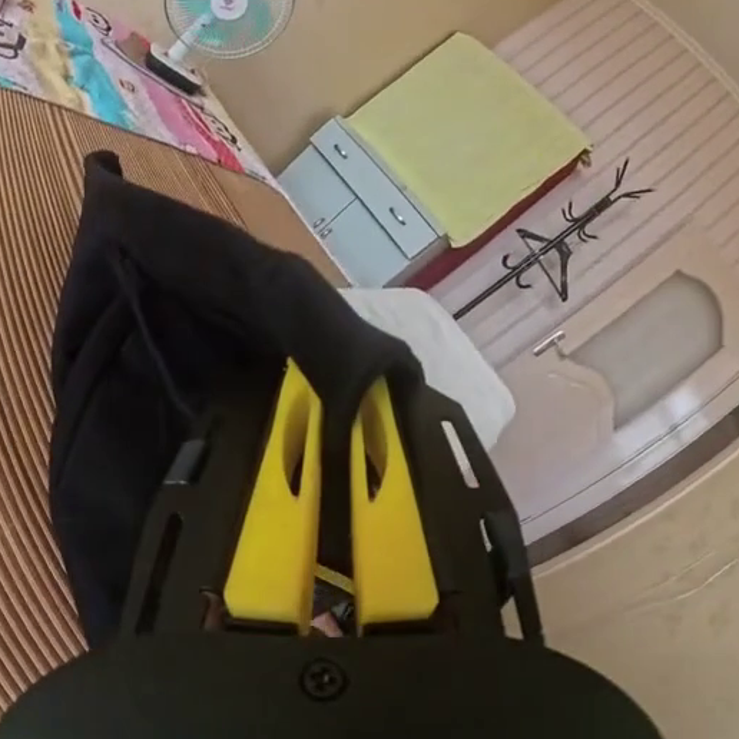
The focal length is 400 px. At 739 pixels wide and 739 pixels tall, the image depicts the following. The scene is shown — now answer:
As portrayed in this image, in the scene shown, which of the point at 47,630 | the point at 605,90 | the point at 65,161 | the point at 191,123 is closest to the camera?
the point at 47,630

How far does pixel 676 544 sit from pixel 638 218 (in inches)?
69.37

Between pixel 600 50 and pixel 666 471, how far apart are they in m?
2.568

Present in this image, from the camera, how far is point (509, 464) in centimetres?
236.1

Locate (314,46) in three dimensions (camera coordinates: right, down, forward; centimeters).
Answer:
(-22.4, -143.6, 143.8)

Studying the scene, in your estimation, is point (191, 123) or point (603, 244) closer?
point (191, 123)

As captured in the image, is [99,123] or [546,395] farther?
[546,395]

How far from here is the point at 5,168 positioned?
1.015ft

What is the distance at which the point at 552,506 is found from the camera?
230.1cm

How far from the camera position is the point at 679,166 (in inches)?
70.50

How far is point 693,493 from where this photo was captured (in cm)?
118.7

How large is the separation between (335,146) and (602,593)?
2.289 metres

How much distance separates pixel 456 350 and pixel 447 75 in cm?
193.0

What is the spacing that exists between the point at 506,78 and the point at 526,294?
1.201 meters

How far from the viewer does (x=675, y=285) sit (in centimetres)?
191.1

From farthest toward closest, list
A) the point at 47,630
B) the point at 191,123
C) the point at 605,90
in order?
the point at 605,90, the point at 191,123, the point at 47,630

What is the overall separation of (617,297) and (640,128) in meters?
1.051

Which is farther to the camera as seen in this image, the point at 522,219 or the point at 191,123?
the point at 522,219

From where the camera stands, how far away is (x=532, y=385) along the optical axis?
226.4cm

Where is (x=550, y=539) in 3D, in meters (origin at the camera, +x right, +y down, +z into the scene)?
(1.156, 1.068, 2.289)

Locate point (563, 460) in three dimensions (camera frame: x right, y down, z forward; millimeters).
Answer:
(1175, 546, 2249)

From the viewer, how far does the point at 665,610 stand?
845 millimetres

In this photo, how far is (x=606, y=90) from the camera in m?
1.843
